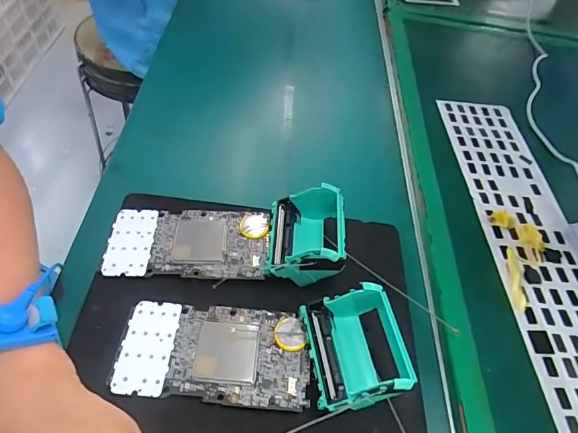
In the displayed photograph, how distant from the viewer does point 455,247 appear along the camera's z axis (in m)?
0.36

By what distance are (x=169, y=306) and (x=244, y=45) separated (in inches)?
25.48

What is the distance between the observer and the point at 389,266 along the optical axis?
360 mm

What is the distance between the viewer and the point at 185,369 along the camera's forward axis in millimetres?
275

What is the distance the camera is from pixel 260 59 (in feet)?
2.71

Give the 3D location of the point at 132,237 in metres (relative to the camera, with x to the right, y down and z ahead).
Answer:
(-0.127, 0.017, 0.332)

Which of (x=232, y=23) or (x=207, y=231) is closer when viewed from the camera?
(x=207, y=231)

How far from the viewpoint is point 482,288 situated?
342 mm

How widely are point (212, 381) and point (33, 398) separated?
0.341 ft

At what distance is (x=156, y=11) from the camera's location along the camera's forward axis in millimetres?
665

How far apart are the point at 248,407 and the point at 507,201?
302 mm

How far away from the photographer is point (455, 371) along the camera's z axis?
0.30 meters

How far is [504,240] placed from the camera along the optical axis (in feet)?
1.21

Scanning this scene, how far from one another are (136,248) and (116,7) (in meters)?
0.55

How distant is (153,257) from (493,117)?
0.40 meters

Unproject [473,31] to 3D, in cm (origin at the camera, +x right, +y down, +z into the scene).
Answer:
(26.2, -26.3, 58.5)

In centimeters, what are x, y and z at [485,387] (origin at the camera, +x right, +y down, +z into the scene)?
(13.7, 11.9, 29.6)

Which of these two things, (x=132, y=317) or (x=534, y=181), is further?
(x=534, y=181)

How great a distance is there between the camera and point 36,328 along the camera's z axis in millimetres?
224

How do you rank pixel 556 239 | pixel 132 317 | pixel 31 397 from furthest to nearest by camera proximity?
pixel 556 239 > pixel 132 317 > pixel 31 397

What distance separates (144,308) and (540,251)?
1.087 ft

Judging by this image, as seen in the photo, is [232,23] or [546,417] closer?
[546,417]

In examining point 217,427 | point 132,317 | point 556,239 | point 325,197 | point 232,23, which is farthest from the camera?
point 232,23
